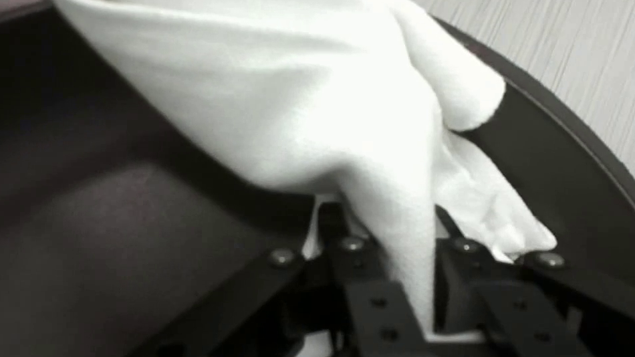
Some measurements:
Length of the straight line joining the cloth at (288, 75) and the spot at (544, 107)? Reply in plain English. The distance is about 9.0 cm.
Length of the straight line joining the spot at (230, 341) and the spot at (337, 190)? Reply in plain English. The distance is about 6.4 cm.
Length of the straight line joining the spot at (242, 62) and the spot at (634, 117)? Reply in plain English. The distance is about 20.8 cm.
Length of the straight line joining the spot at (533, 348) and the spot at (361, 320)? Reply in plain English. The distance is about 3.0 cm.
